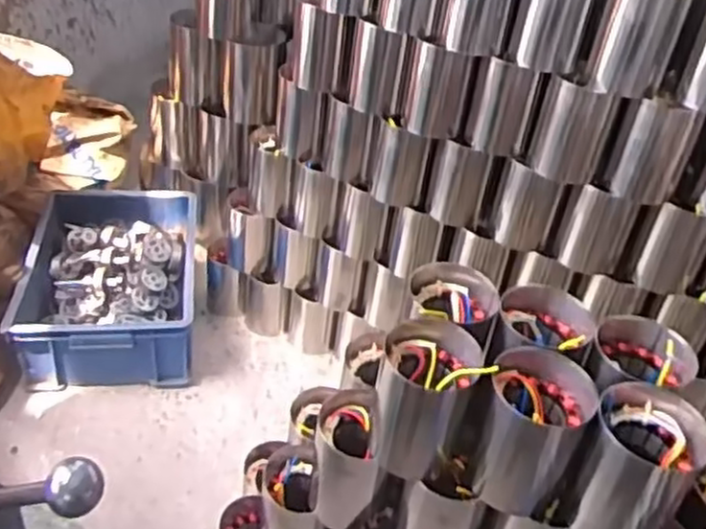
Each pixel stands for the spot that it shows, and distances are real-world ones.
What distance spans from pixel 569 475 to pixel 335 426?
0.237 metres

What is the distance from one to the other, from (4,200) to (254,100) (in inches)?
19.38

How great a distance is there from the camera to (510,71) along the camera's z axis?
938 millimetres

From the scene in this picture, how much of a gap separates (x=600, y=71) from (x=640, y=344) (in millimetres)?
324

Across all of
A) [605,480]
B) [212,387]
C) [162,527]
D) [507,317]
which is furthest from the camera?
[212,387]

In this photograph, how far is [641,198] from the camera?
0.964 metres

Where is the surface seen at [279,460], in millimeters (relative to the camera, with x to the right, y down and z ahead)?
(-89, 228, 898)

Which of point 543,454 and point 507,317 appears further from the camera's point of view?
point 507,317

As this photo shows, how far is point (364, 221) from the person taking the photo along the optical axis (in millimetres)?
1172

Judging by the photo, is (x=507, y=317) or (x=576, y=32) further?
(x=576, y=32)

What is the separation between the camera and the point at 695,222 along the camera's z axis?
3.176ft

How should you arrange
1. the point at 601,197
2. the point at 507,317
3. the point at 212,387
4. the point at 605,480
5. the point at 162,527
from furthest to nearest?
the point at 212,387 → the point at 162,527 → the point at 601,197 → the point at 507,317 → the point at 605,480

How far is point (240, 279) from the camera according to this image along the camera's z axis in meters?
1.351

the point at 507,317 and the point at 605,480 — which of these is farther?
the point at 507,317

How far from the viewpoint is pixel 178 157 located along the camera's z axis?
1495 mm

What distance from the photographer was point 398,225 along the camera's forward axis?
1146 mm

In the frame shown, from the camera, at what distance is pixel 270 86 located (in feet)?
4.409

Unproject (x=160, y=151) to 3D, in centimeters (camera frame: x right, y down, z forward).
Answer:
(-39.8, -23.4, 149.0)

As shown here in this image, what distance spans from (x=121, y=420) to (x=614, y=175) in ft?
2.687

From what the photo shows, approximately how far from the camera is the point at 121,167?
1510 mm

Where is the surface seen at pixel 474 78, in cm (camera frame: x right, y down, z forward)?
(15.6, -24.4, 96.4)

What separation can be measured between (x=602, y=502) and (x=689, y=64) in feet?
1.601

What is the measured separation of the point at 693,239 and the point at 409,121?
1.278ft
